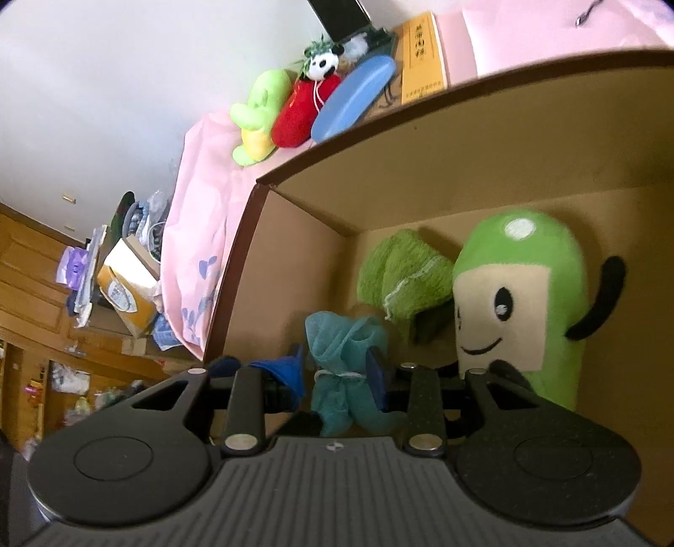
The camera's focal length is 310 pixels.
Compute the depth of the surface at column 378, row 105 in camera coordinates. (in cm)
33.9 cm

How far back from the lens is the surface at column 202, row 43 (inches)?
17.5 in

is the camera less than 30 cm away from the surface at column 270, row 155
No

